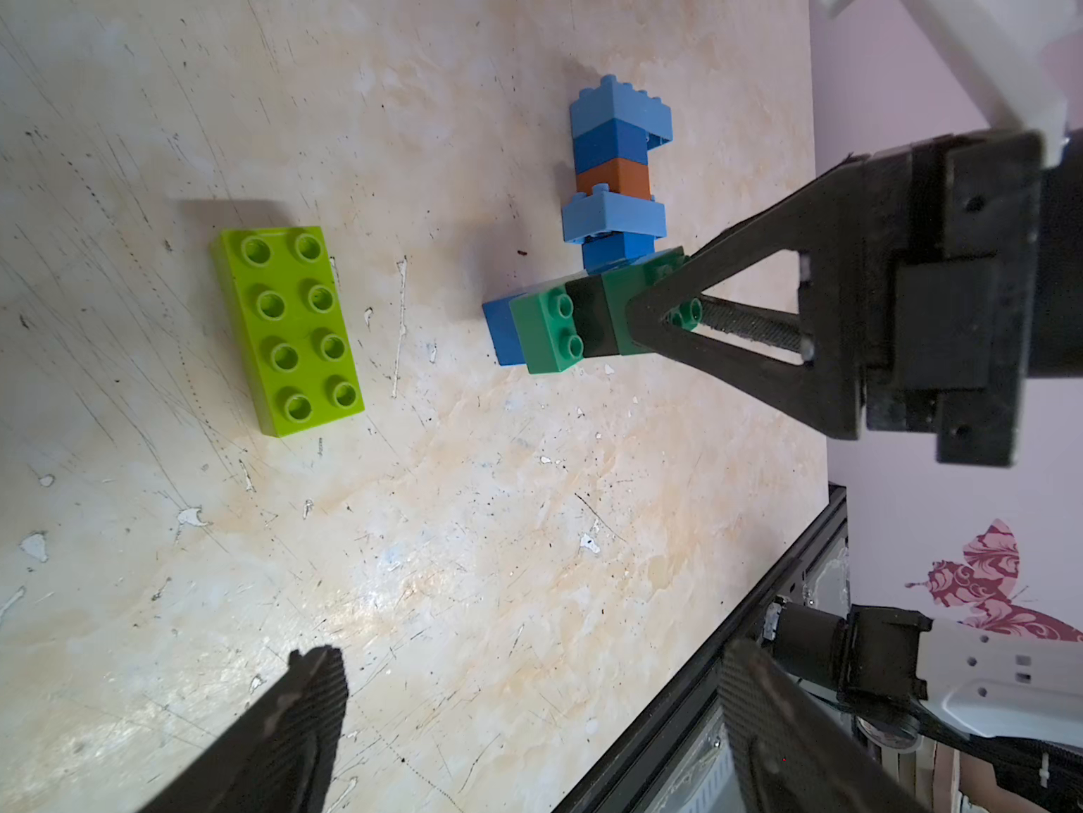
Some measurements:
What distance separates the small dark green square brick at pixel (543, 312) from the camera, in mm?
189 mm

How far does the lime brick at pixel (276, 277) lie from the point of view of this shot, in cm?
15.4 cm

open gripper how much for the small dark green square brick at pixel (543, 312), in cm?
2.3 cm

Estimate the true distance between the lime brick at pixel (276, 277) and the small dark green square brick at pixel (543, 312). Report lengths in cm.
9.6 cm

